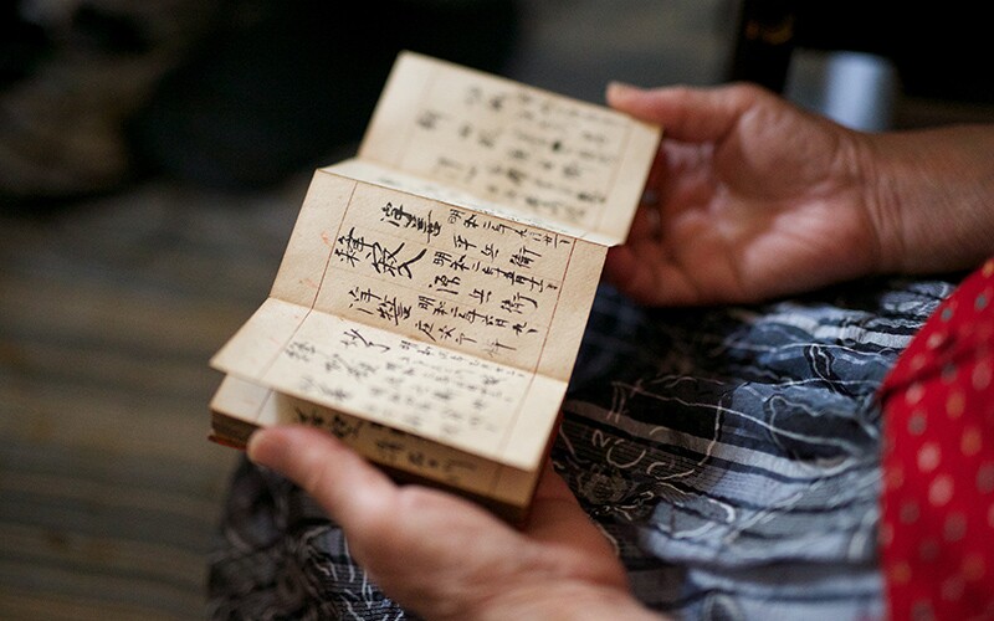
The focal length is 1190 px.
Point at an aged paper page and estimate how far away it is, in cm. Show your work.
Position in the image: (421, 317)
Edges: (272, 291), (578, 347)
Span in the image = sqrt((578 - 272)^2 + (347 - 291)^2) = 311 px
Real span ≈ 12.2 cm
Depth = focal length * real span / span in the image = 1190 * 12.2 / 311 = 46.7 cm
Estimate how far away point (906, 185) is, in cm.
56.8
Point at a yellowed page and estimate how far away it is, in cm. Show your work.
Position in the image: (398, 383)
Edges: (234, 338), (552, 425)
Span in the image = sqrt((552 - 234)^2 + (425 - 338)^2) = 330 px
Real span ≈ 12.3 cm
Depth = focal length * real span / span in the image = 1190 * 12.3 / 330 = 44.4 cm
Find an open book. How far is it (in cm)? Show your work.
Position in the image: (442, 283)
Edges: (338, 436), (565, 101)
Span in the image = sqrt((565 - 338)^2 + (436 - 101)^2) = 405 px
Real span ≈ 16.0 cm
Depth = focal length * real span / span in the image = 1190 * 16.0 / 405 = 47.0 cm
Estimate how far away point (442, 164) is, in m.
0.570
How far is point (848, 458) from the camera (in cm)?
44.6
